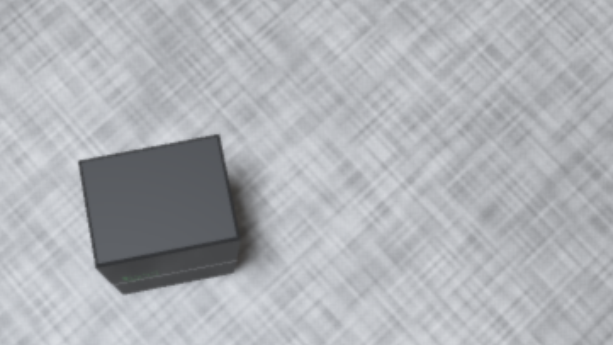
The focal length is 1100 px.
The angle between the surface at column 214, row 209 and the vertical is 90°.
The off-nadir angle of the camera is 12°.
